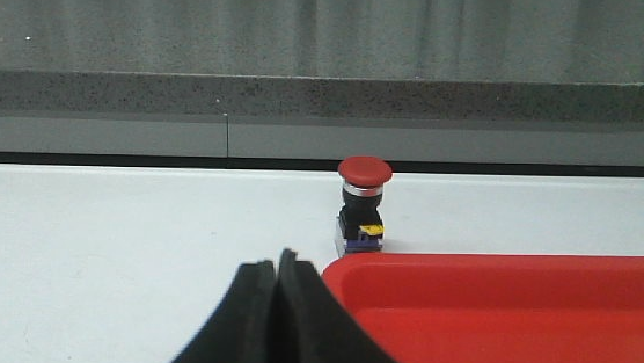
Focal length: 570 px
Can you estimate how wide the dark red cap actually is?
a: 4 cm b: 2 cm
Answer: a
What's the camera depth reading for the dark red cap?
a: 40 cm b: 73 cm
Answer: a
